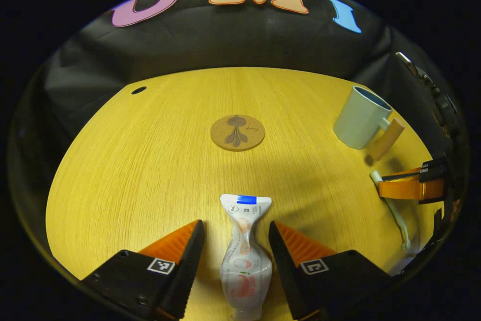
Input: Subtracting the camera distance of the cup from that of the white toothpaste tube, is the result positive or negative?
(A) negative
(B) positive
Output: A
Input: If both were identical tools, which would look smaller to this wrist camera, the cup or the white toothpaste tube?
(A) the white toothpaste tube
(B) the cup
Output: B
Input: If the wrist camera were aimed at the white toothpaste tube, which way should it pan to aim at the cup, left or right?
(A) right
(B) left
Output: A
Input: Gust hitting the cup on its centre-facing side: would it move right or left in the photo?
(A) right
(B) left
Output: A
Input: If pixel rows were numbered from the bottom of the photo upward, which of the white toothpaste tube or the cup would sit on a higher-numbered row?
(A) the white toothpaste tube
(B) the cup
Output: B
